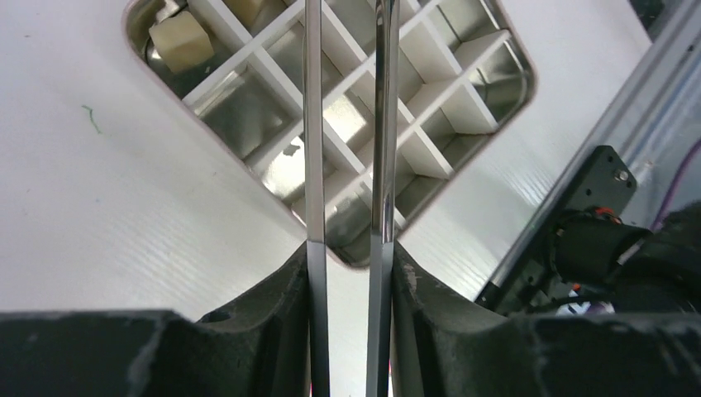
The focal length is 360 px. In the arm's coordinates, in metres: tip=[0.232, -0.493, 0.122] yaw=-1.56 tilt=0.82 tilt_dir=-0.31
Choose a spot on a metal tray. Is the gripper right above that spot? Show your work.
Metal tray: at (465, 76)
Where the gripper would land: (307, 213)
Gap right in the image ≈ 0.094 m
Gap up in the image ≈ 0.086 m
Image right, in the arm's axes = (cos(yaw), sin(yaw)) = (cos(-1.56), sin(-1.56)) = (0.011, -1.000)
Image up, in the arm's axes = (-sin(yaw), cos(yaw)) = (1.000, 0.011)
Move = gap right × image right + gap up × image up = 0.094 × (0.011, -1.000) + 0.086 × (1.000, 0.011) = (0.087, -0.093) m
Goal = tip + move = (0.232, -0.493) + (0.087, -0.093) = (0.319, -0.586) m
Distance to move = √(0.087² + (-0.093)²) = 0.127 m
Lined up (within 0.02 m)? 0.127 ≥ 0.02, so no
